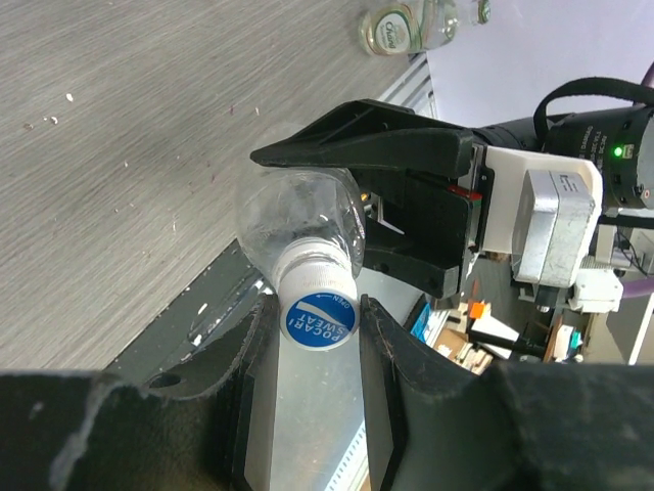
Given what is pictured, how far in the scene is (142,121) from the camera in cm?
34.1

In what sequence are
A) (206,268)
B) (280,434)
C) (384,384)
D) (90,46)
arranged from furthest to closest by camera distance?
1. (280,434)
2. (206,268)
3. (90,46)
4. (384,384)

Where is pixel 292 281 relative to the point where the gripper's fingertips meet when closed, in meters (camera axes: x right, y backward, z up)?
(-0.009, 0.009, 0.006)

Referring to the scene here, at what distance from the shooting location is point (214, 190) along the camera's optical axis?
0.408 metres

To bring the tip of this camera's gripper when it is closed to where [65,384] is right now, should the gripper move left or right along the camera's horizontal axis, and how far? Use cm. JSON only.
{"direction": "left", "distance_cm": 1.8}

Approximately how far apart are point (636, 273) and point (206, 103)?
94.4 cm

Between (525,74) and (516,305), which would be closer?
(525,74)

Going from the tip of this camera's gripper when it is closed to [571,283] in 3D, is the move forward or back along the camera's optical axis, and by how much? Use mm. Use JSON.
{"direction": "forward", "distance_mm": 21}

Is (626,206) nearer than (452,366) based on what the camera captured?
No

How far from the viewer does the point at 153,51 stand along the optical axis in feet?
1.113

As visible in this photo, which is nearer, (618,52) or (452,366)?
(452,366)

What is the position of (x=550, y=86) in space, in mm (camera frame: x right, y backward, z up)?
(363, -648, 263)

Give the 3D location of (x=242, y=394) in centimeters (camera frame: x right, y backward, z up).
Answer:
(-1.5, -7.0, -2.6)

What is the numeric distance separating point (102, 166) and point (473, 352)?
9.796ft

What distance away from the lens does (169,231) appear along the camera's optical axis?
376 millimetres

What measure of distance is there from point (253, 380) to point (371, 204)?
0.217 metres

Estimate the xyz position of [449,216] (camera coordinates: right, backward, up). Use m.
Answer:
(0.067, -0.220, 0.017)

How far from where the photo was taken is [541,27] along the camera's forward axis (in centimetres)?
59.6

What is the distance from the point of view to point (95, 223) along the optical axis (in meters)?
0.323

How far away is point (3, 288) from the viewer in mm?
281

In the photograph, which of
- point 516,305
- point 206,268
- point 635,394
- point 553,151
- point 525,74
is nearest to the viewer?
point 635,394

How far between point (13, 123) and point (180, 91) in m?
0.135

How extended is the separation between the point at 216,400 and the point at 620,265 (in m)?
1.042

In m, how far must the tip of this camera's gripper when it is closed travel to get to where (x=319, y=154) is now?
0.099

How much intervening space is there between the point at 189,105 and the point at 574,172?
1.067ft

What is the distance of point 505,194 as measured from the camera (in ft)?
0.670

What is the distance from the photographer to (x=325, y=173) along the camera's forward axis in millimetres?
206
